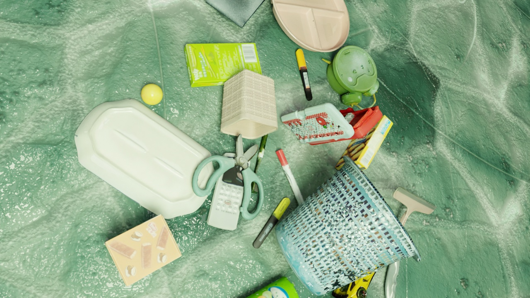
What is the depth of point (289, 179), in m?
0.800
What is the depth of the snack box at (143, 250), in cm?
63.1
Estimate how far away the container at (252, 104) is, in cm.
76.2
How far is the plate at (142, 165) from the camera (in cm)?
69.8
